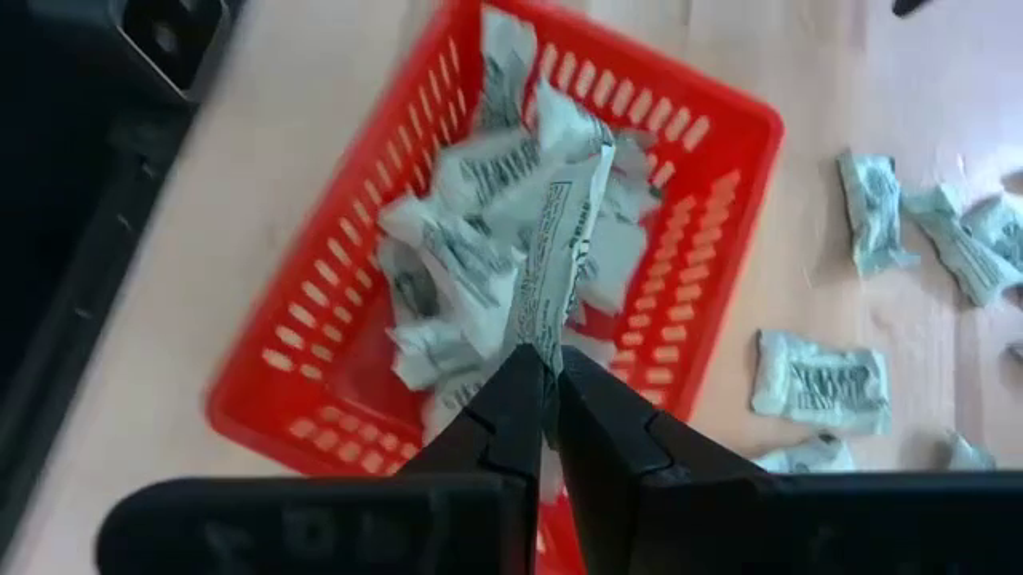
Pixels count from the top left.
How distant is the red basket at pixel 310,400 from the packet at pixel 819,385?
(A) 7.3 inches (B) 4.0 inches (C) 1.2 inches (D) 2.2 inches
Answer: (A)
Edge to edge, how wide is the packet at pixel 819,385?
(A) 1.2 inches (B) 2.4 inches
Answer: (A)
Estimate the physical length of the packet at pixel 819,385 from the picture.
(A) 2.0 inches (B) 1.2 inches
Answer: (A)
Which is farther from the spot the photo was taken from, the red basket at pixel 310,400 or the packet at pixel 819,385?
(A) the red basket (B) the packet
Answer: (B)
